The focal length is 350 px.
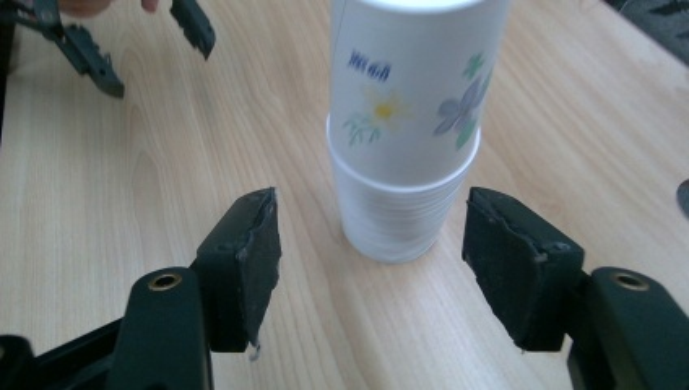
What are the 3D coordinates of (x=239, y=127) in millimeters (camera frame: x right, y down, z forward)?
(-93, -60, 315)

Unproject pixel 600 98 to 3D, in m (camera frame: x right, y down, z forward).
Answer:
(0.221, -0.083, 0.301)

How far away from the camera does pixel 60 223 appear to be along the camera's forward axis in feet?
0.929

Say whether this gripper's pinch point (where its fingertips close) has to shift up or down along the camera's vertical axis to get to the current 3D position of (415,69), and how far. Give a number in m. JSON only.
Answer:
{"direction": "up", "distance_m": 0.046}

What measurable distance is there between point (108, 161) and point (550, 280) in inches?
13.70

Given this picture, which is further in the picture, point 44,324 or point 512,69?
point 512,69

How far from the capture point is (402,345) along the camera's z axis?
22.2 cm

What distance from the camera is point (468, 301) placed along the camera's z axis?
9.14 inches

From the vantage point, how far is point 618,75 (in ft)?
1.023

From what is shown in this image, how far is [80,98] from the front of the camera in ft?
1.143

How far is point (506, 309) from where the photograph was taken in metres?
0.080

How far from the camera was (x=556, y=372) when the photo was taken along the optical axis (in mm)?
209

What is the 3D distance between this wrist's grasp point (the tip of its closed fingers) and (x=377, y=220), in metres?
0.077

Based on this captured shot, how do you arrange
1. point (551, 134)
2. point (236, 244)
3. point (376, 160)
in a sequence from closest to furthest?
point (236, 244) < point (376, 160) < point (551, 134)

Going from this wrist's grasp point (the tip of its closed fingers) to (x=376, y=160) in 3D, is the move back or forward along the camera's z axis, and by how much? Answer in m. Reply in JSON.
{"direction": "forward", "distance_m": 0.035}

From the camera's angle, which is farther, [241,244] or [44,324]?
[44,324]

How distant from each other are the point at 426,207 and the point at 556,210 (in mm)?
143

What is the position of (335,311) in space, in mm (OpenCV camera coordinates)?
(-6, 78, 235)

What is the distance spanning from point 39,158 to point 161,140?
113 millimetres

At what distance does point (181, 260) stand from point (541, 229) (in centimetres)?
25.0

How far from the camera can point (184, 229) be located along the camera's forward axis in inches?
10.70

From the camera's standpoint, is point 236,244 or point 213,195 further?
point 213,195

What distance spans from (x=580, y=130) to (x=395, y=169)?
226 millimetres

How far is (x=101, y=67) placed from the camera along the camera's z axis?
0.654 feet

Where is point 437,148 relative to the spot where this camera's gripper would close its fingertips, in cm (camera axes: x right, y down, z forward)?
(2.8, -2.5, 2.7)

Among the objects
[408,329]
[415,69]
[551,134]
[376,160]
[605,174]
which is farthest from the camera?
[551,134]

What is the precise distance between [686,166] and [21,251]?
1.689 ft
